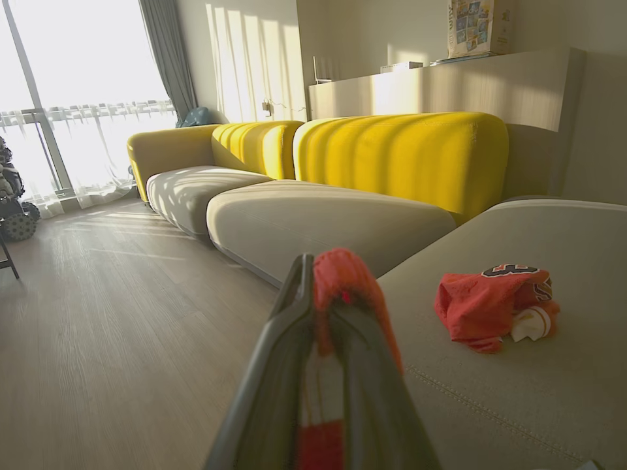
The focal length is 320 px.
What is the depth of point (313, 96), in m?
2.191
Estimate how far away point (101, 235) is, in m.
2.310
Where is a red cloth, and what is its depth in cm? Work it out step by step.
Pixel: (481, 299)
Endpoints: (490, 269), (501, 336)
Size in pixels = sqrt((501 - 490)**2 + (336 - 269)**2) = 68 px
Actual size ~ 10.4 cm
Distance = focal length * actual size / size in pixels = 320 * 10.4 / 68 = 48.9 cm
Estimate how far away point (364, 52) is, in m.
2.127
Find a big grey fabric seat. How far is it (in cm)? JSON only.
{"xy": [577, 397], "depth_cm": 40.6}
